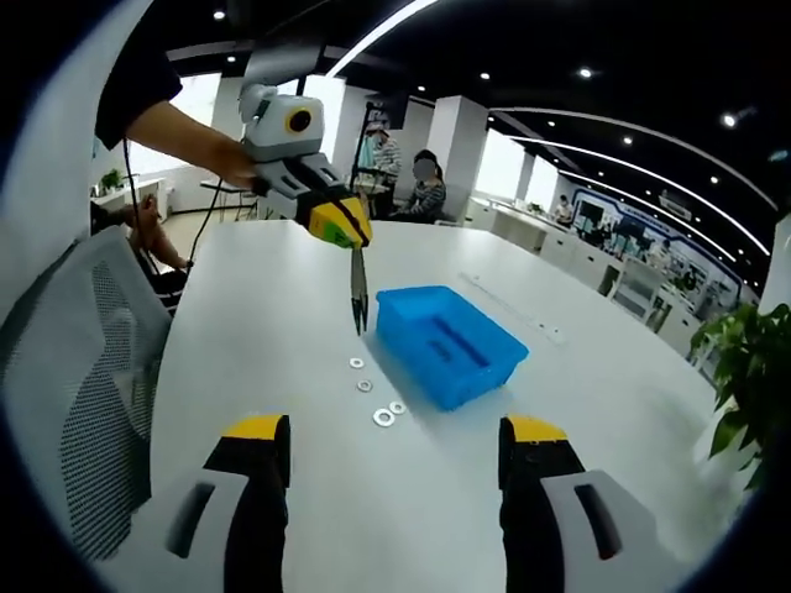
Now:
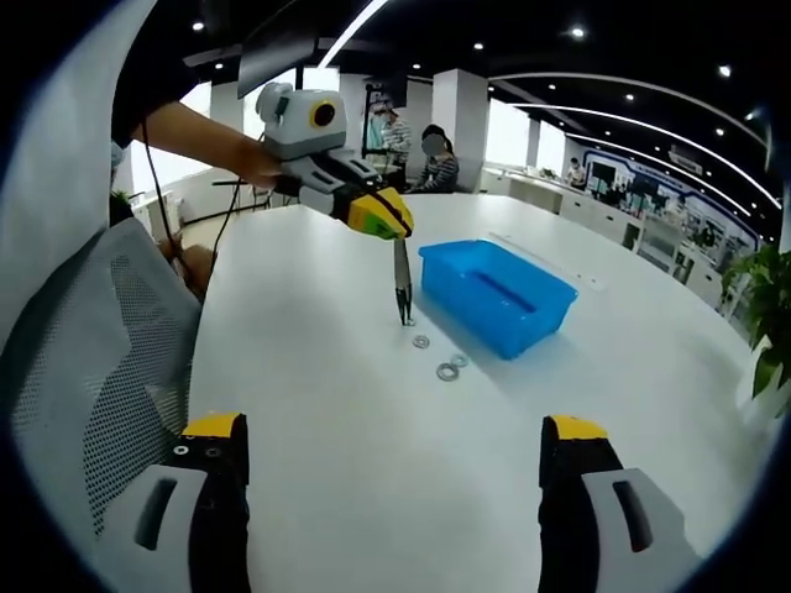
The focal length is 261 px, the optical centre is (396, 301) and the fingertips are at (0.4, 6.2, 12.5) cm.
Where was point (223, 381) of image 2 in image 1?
[185, 395]
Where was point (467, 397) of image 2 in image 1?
[401, 445]
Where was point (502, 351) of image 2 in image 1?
[441, 403]
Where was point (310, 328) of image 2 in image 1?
[269, 351]
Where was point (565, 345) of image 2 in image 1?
[511, 399]
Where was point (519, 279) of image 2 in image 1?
[474, 330]
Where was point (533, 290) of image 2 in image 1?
[486, 343]
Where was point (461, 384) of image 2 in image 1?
[396, 432]
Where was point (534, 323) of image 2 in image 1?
[475, 380]
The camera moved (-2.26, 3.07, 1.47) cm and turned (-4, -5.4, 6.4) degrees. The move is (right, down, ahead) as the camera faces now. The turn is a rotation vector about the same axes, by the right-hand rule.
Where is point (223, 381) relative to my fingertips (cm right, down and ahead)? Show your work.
In image 1: (185, 395)
Lens distortion: too large to triangulate
Estimated depth ≈ 18.7 cm
Right of the camera ≈ -15.4 cm
Down from the camera ≈ 7.1 cm
From the fingertips = (right, down, depth) − fingertips = (-15.4, 7.1, 18.7) − (0.4, 6.2, 12.5) = (-15.8, 0.9, 6.2) cm
If I closed now, would that point be between the fingertips? no
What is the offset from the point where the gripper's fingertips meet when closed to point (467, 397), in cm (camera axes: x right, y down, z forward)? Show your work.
In image 1: (401, 445)
Lens distortion: too large to triangulate
Estimated depth ≈ 19.5 cm
Right of the camera ≈ 5.7 cm
Down from the camera ≈ 7.7 cm
From the fingertips = (right, down, depth) − fingertips = (5.7, 7.7, 19.5) − (0.4, 6.2, 12.5) = (5.3, 1.5, 7.0) cm
If I closed now, would that point be between the fingertips? no
